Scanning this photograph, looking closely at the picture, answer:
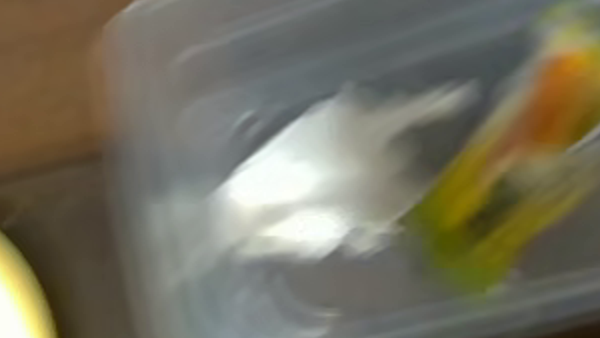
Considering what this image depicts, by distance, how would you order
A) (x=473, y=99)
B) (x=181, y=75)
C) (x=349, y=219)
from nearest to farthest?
(x=181, y=75) → (x=349, y=219) → (x=473, y=99)

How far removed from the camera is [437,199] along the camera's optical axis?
250mm

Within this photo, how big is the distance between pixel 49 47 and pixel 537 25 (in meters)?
0.24

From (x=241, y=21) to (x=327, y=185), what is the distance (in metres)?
0.07

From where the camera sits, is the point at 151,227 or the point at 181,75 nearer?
the point at 181,75

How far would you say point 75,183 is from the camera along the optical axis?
1.024 ft

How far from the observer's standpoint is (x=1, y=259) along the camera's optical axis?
0.940 ft

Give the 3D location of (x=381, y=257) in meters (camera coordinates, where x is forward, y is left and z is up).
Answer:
(0.275, -0.033, -0.037)

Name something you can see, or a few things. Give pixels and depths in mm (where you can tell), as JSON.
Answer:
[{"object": "tub", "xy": [191, 121]}, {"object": "yellow-orange-green wrapper", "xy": [531, 141], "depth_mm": 259}]

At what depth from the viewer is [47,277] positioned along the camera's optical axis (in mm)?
300

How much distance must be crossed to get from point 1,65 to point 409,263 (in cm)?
23.9

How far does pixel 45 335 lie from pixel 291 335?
110 mm

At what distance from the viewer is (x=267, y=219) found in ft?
0.90

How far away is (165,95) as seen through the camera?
0.788 ft

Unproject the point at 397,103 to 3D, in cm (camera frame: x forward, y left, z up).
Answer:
(29.2, -4.2, 2.9)

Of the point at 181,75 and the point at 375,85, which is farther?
the point at 375,85

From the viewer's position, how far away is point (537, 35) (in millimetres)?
295

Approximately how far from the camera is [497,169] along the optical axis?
0.836 feet
